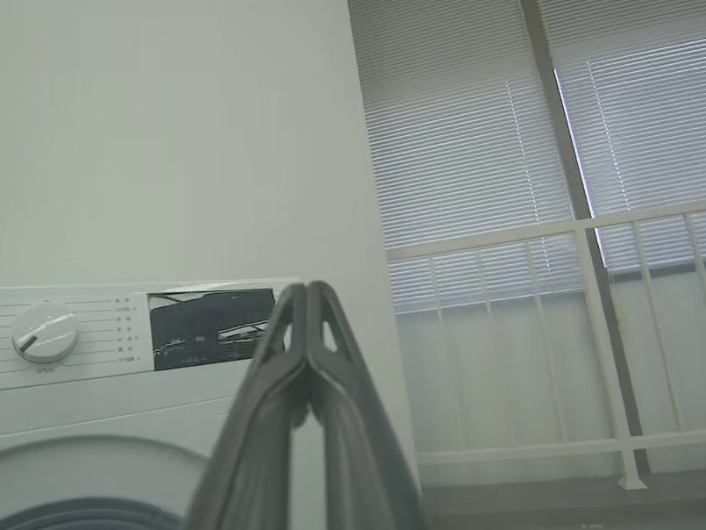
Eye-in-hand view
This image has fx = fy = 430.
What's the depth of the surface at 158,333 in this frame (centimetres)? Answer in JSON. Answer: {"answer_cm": 44.3}
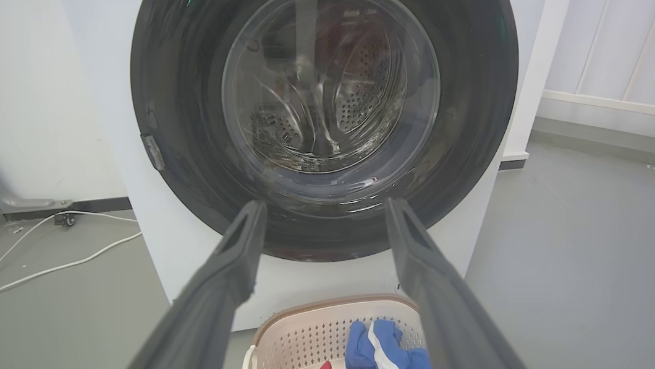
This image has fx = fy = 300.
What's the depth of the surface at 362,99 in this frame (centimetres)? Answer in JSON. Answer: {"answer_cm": 46.6}
